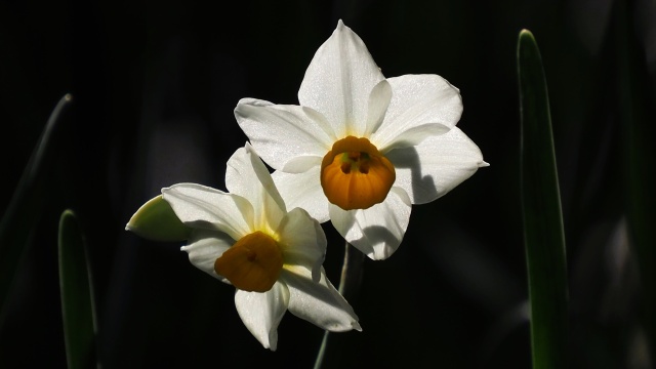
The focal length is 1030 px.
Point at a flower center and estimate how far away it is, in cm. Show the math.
Position in the image: (356, 174)
Edges: (326, 154), (386, 196)
Span in the image = sqrt((386 - 326)^2 + (196 - 154)^2) = 73 px
Physical span: about 1.2 cm
Depth = focal length * physical span / span in the image = 1030 * 1.2 / 73 = 16.9 cm
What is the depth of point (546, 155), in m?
0.176
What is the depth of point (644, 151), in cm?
21.7
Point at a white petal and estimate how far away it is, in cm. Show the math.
Position in the image: (341, 82)
Edges: (339, 137), (341, 22)
Span in the image = sqrt((341 - 339)^2 + (137 - 22)^2) = 115 px
Physical span: about 1.9 cm
Depth = focal length * physical span / span in the image = 1030 * 1.9 / 115 = 17.0 cm
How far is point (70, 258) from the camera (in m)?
0.194
